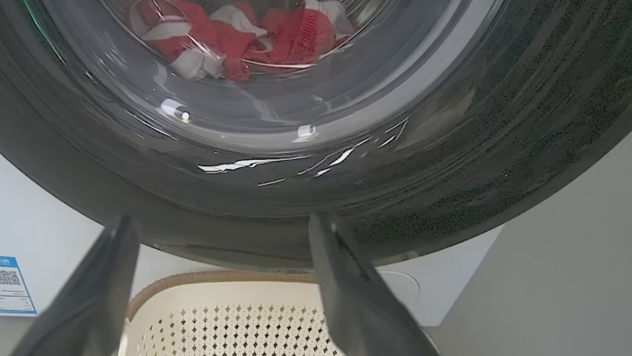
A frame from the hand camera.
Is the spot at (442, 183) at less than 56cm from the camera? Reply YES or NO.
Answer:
YES
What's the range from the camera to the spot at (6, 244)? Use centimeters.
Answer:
Depth: 41.9cm.
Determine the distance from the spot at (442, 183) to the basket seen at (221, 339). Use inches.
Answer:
12.5in
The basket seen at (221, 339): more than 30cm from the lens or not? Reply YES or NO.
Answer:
YES
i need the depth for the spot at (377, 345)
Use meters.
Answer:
Somewhere near 0.073m.
